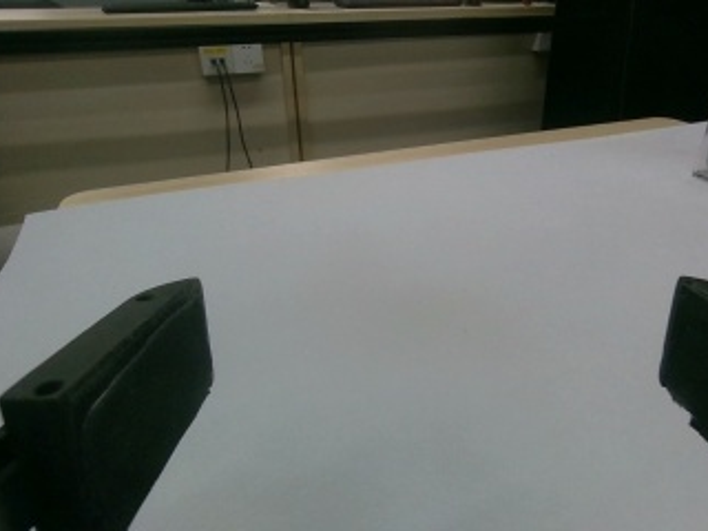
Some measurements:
How far does the spot at (317, 357) lie from the point of view of this shot in inches? roughly 9.4 in
What's the straight distance from the spot at (591, 107) over to the spot at (91, 129) in inches? roughly 56.2 in
Okay, the spot at (644, 421) versus the spot at (91, 129): which one's closer to the camera? the spot at (644, 421)
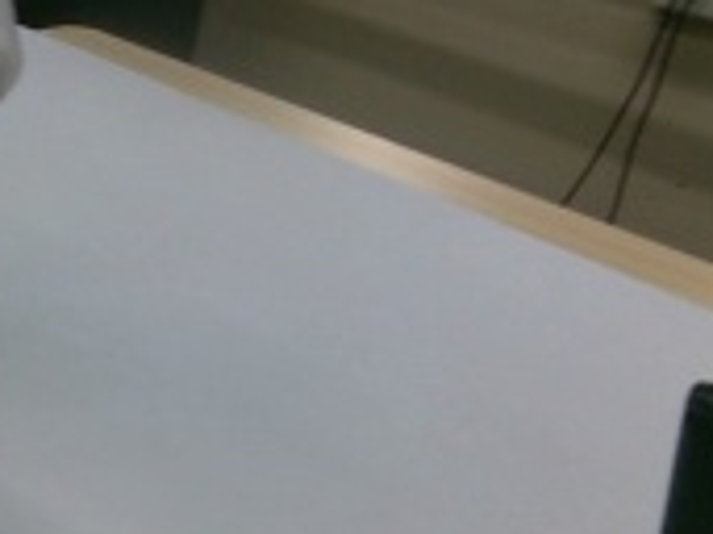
How far does the spot at (427, 365) lie from the point of view of this shot in inches? roughly 13.4 in
What's the straight distance from the spot at (339, 260) over to the spot at (615, 189) in inches? roughly 49.0 in
Okay, the spot at (339, 260) versus the spot at (615, 189): which one's closer to the camera? the spot at (339, 260)
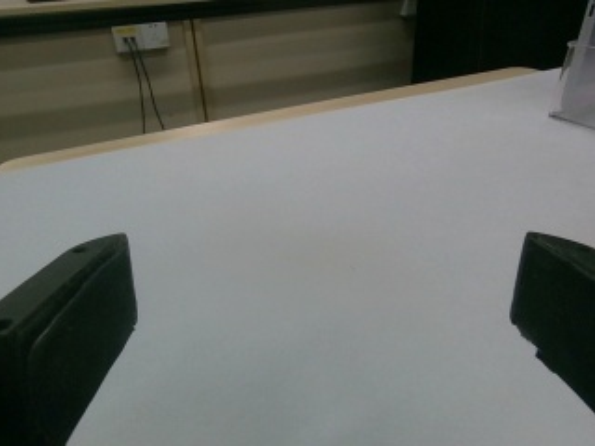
How far does the spot at (251, 23) lie from the point of view of this shot in inches? roughly 57.0 in
What's the straight distance from the spot at (108, 62) over to the spot at (538, 21) in inches? roughly 51.4 in
Okay, the spot at (538, 21) versus the spot at (311, 197): which one's closer to the camera? the spot at (311, 197)
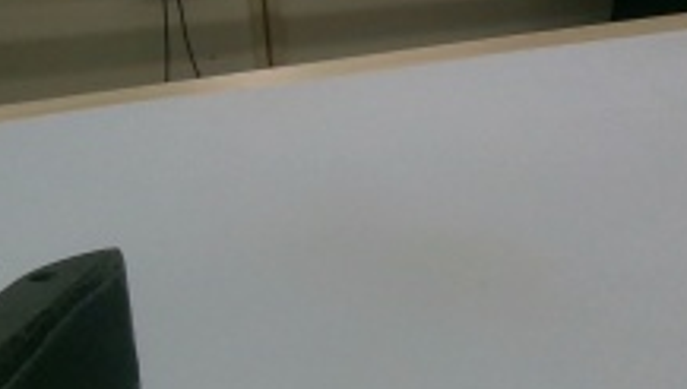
How far does the spot at (258, 159) lie from the point of view of this shot in inches? roughly 14.6 in
What's the straight distance from the spot at (425, 245) over to the spot at (419, 11) in inches? roughly 58.9 in
Okay, the spot at (365, 339) versus the spot at (425, 245): which one's closer to the camera? the spot at (365, 339)
